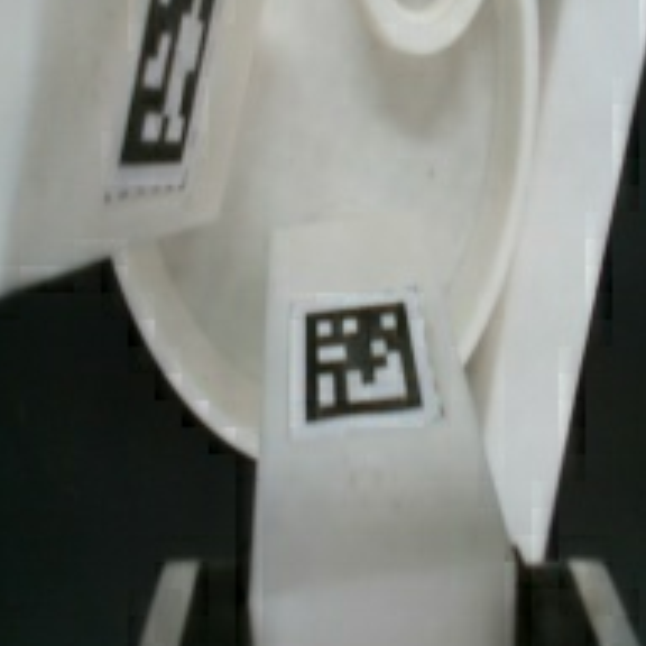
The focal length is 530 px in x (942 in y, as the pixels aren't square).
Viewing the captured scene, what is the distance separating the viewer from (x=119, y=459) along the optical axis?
16.7cm

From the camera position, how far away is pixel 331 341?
0.09 metres

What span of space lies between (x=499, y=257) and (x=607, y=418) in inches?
2.38

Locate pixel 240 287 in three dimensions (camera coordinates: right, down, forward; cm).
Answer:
(-2.3, -0.6, 14.9)

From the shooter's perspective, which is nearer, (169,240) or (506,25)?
(506,25)

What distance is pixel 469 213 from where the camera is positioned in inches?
5.57

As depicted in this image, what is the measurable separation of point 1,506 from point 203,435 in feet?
0.21

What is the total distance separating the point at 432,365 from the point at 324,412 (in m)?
0.02

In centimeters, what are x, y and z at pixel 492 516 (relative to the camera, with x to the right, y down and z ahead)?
(2.1, 1.4, 6.6)

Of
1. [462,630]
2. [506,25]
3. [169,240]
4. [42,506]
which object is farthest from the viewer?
[42,506]

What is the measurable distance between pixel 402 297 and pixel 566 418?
0.06 meters

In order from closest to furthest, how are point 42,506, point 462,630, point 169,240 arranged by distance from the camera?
point 462,630 → point 169,240 → point 42,506

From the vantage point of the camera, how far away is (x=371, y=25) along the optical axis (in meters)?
0.13

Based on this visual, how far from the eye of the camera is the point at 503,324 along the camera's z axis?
12.8cm

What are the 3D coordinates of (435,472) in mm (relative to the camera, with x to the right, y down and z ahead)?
(15, 11, 70)

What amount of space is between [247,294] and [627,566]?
0.424ft

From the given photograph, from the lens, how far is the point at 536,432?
130mm

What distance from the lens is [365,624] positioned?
0.205ft

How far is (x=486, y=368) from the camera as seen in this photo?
13.6 cm

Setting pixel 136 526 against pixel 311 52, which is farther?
pixel 136 526

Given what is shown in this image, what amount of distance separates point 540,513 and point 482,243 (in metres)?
0.04

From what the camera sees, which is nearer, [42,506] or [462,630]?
[462,630]

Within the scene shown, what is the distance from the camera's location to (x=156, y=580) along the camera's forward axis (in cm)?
17.4
